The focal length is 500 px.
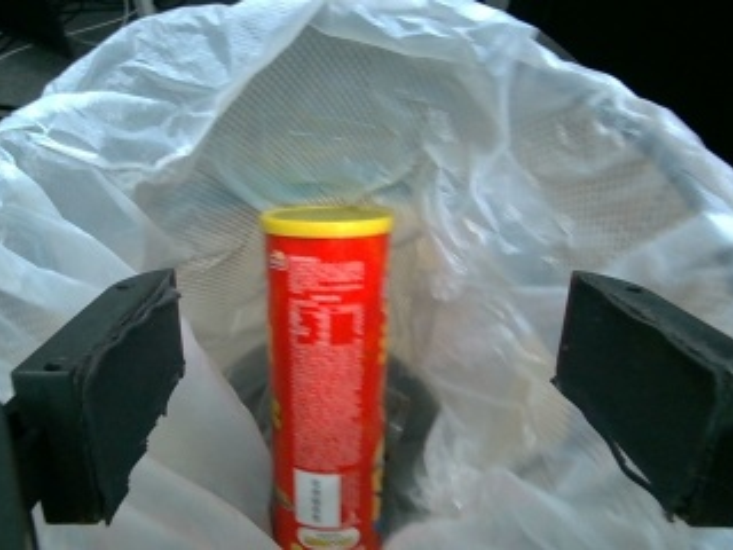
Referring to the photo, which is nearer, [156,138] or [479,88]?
[156,138]

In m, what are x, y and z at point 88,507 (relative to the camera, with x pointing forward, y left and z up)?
(0.065, 0.038, -0.032)

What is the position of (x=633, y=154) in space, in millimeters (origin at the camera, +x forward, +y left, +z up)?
(183, -94, 43)

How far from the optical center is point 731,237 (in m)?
0.158

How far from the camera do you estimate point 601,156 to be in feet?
0.627

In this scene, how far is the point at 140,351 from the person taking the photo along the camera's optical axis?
0.077 meters

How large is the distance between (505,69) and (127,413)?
0.181m

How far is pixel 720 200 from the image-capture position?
0.547ft

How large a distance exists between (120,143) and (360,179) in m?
0.112

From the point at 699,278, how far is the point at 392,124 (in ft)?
0.432

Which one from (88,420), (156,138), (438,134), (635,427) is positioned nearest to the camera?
(88,420)

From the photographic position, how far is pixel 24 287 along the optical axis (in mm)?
137

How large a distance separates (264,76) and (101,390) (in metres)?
0.165

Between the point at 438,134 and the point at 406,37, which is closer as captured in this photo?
the point at 406,37

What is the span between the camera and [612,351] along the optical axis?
8.9cm

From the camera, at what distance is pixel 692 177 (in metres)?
0.171

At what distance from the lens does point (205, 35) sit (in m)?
0.176

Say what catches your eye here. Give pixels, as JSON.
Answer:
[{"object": "red can", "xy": [326, 379]}]
